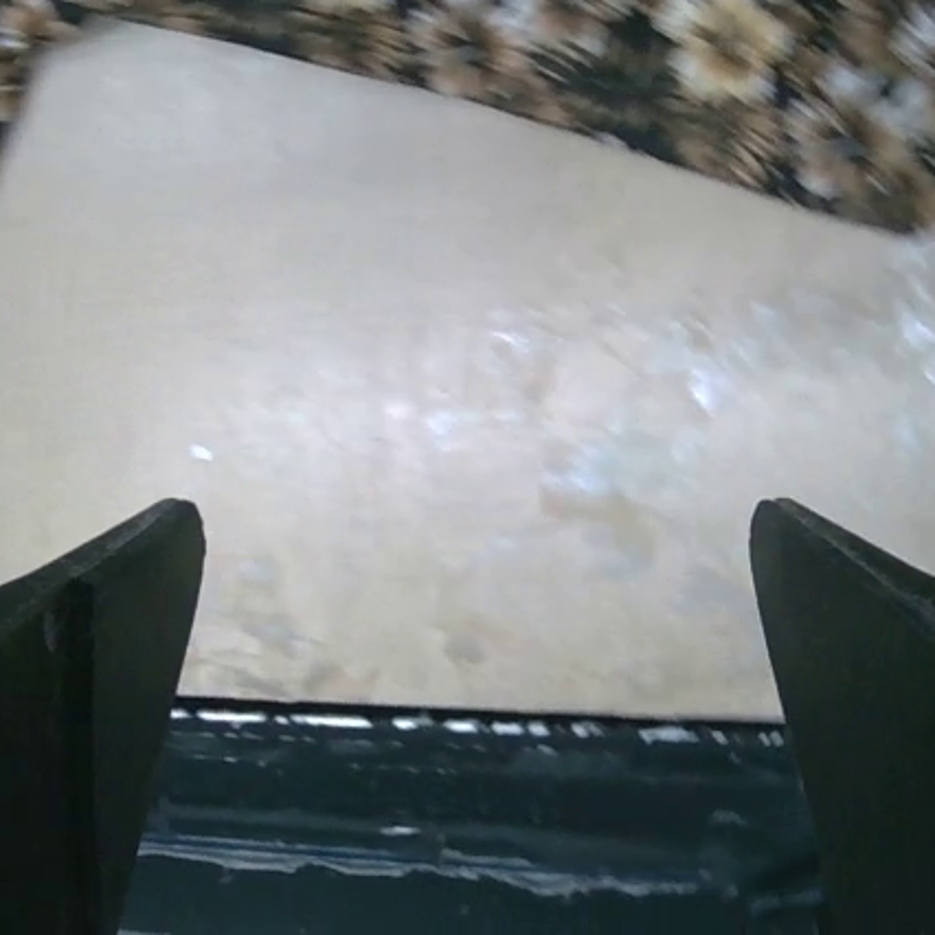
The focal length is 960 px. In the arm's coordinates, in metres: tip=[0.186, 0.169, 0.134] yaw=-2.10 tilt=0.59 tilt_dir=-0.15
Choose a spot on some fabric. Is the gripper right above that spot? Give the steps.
Fabric: pixel (832, 40)
Spot straight below the gripper: (589, 327)
Gap right in the image ≈ 0.056 m
Gap up in the image ≈ 0.074 m
Image right, in the arm's axes = (cos(yaw), sin(yaw)) = (cos(-2.10), sin(-2.10)) = (-0.505, -0.863)
Image up, in the arm's axes = (-sin(yaw), cos(yaw)) = (0.863, -0.505)
Move = gap right × image right + gap up × image up = 0.056 × (-0.505, -0.863) + 0.074 × (0.863, -0.505) = (0.036, -0.086) m
New position = tip + move = (0.186, 0.169) + (0.036, -0.086) = (0.222, 0.083) m
Length of the move = √(0.036² + (-0.086)²) = 0.093 m
Lined up (within 0.02 m)? 0.093 ≥ 0.02, so no
